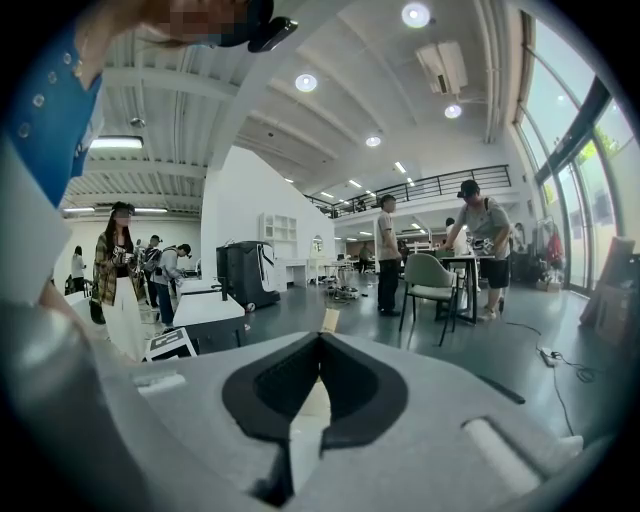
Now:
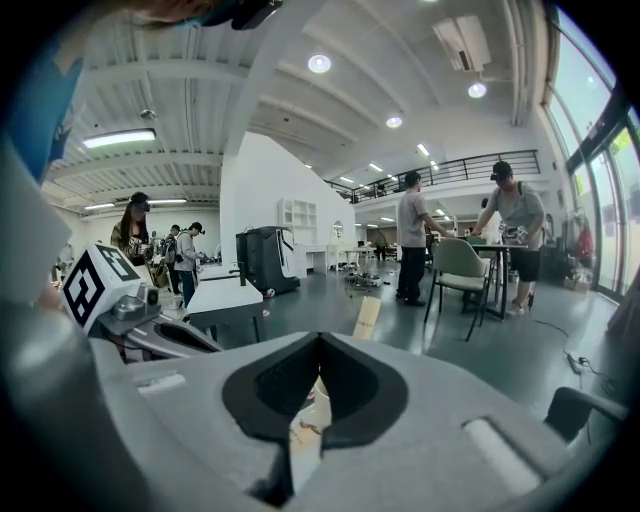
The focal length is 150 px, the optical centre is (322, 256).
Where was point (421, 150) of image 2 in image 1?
[398, 167]
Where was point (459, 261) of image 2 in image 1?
[427, 274]
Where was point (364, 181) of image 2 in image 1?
[344, 196]
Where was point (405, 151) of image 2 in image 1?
[383, 168]
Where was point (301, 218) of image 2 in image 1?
[282, 232]
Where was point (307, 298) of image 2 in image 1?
[287, 311]
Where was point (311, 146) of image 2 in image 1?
[294, 161]
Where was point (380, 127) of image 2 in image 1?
[360, 146]
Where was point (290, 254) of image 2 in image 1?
[270, 268]
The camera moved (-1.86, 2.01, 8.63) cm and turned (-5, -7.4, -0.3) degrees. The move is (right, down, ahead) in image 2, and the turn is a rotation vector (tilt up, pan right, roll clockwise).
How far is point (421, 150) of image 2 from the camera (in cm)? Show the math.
In image 1: (398, 167)
Lens distortion: too large to triangulate
Depth by eye ≈ 542.3 cm
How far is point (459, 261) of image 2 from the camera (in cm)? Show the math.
In image 1: (427, 274)
Lens distortion: too large to triangulate
Depth by eye ≈ 88.0 cm
